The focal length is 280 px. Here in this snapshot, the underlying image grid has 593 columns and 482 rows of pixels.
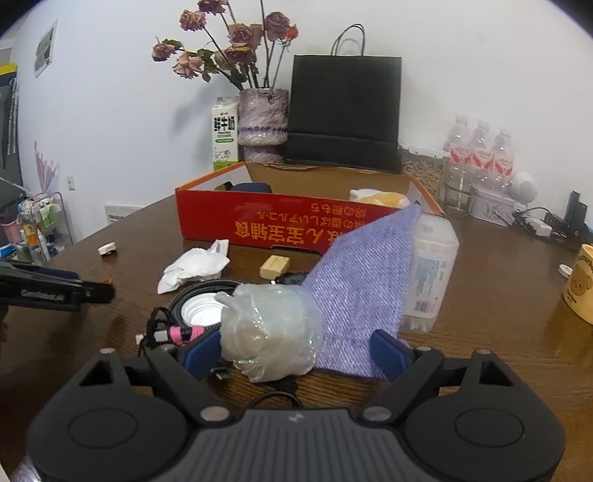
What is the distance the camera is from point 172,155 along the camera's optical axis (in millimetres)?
852

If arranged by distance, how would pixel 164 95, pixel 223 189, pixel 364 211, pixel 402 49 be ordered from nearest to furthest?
pixel 364 211 < pixel 223 189 < pixel 402 49 < pixel 164 95

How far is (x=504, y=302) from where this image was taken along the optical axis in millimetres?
245

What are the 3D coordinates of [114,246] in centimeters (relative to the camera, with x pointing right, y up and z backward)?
(-25.2, 3.1, -32.1)

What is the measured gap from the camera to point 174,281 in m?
0.25

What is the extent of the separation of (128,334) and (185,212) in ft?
0.62

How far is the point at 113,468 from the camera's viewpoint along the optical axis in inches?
1.25

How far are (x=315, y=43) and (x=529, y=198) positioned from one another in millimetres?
676

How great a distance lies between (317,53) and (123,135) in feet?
2.73

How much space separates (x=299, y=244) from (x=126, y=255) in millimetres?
232

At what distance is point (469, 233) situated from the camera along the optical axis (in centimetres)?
42.1

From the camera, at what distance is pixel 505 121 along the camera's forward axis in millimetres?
474

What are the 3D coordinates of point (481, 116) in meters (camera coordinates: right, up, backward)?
(0.464, 0.379, -0.498)

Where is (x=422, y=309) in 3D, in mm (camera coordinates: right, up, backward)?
(99, -33, -201)

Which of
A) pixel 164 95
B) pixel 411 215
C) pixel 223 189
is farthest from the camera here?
pixel 164 95

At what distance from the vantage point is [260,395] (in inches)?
6.17

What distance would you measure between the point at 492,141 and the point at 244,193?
2.044ft

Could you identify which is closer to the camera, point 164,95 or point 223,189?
point 223,189

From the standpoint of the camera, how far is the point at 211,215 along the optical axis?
0.33m

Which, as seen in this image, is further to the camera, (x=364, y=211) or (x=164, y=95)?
(x=164, y=95)

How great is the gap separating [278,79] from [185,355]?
761 mm

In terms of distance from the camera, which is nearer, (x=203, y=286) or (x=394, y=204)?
(x=203, y=286)

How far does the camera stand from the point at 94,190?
1.08m
